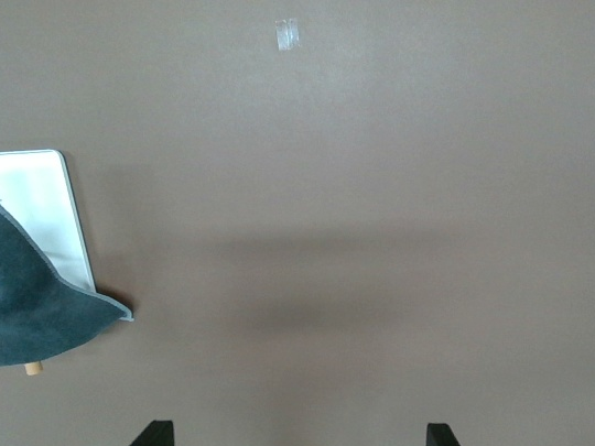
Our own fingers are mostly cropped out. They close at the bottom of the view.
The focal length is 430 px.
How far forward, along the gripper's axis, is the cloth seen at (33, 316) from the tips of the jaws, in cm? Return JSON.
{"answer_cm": 28.9}
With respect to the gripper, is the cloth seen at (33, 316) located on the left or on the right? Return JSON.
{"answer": "left"}
